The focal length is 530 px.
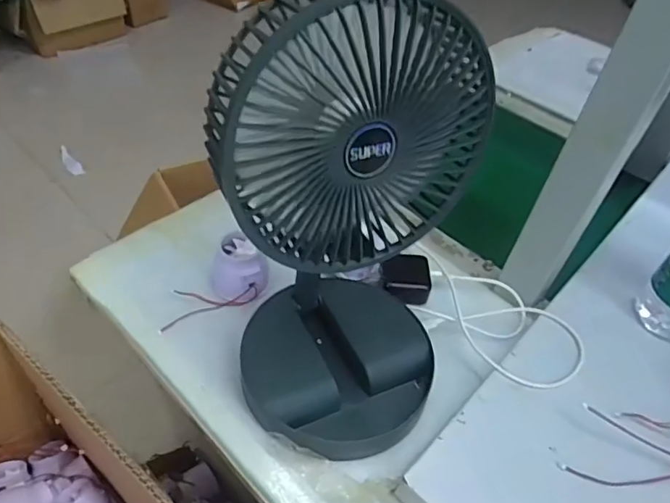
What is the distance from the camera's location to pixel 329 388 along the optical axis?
0.421 meters

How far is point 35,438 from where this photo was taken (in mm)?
550

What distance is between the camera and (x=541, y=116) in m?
0.788

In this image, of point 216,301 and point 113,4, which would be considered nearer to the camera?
point 216,301

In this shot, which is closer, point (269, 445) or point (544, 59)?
point (269, 445)

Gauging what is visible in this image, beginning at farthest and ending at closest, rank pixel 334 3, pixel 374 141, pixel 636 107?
pixel 636 107
pixel 374 141
pixel 334 3

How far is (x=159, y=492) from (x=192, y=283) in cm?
20.0

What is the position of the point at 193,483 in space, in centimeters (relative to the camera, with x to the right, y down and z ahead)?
(-21.1, 34.4, 76.8)

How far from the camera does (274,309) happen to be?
467 millimetres

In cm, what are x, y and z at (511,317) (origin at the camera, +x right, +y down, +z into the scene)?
(16.9, 6.4, 51.8)

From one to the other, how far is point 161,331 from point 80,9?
210.1cm

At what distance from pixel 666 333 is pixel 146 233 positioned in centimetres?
50.5

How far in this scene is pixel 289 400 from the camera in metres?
0.414

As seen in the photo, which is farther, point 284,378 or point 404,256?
point 404,256

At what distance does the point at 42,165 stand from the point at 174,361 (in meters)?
1.540

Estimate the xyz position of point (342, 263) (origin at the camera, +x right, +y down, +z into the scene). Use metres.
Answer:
(0.005, 0.008, 0.337)

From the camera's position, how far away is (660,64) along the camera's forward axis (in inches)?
14.37

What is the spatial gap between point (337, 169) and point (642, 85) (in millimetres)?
234

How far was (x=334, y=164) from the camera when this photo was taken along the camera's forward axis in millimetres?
295

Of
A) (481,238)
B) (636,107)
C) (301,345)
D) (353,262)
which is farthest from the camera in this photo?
(481,238)

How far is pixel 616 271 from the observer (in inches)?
20.36

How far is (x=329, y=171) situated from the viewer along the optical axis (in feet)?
0.970

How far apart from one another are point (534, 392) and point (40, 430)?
503 mm
